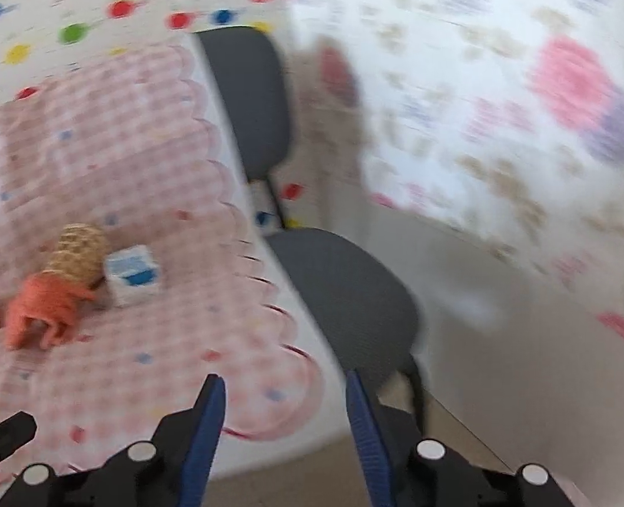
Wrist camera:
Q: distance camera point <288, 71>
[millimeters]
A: 774 mm.
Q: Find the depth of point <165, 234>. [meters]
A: 0.545 m.
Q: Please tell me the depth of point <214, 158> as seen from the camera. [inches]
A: 20.8 in.
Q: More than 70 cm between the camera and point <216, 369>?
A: No.
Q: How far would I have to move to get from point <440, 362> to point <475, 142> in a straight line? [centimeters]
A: 45.5 cm.
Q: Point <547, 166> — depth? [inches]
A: 14.7 in.
